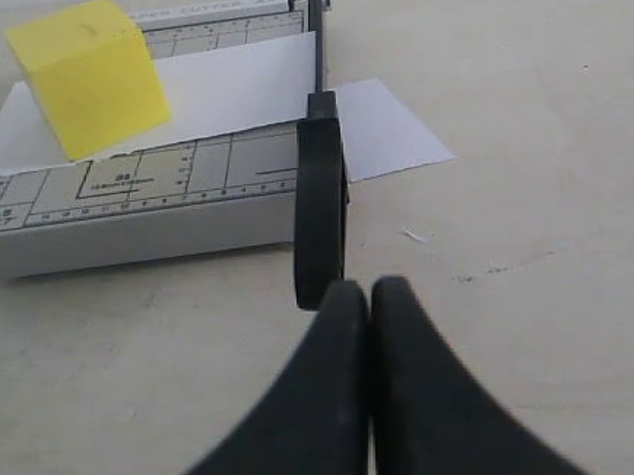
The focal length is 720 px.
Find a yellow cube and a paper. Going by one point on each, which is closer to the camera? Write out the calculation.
Yellow cube: at (83, 57), depth ≈ 38.1 cm
Paper: at (386, 139), depth ≈ 44.9 cm
Compare the depths: 38.1 < 44.9
Answer: yellow cube
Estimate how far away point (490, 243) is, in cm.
36.8
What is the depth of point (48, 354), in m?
0.345
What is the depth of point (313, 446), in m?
0.071
